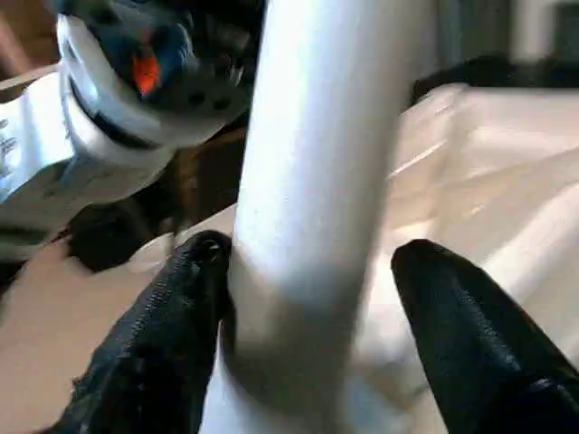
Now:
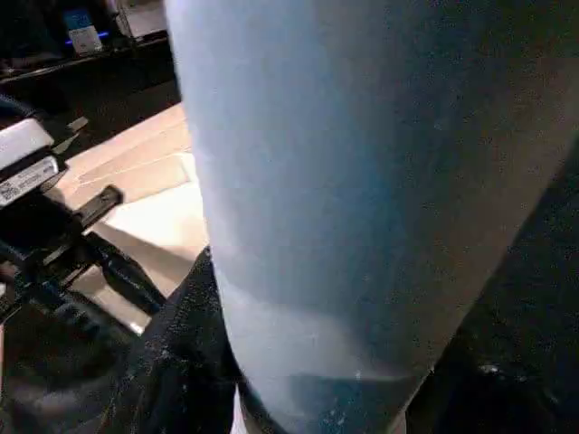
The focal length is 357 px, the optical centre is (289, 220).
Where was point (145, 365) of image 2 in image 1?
on the gripper
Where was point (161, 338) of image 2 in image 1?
on the gripper
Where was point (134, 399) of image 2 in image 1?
on the gripper
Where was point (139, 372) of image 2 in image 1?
on the gripper
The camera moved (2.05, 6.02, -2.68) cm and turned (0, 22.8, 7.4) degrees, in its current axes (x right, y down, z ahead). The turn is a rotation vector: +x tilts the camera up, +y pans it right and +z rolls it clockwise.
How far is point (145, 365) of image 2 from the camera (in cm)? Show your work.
In image 1: it moves with the camera, so can't triangulate
Depth by eye ~ 6.7 cm
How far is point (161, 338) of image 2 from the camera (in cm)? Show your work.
In image 1: it moves with the camera, so can't triangulate
Depth by eye ~ 7.2 cm
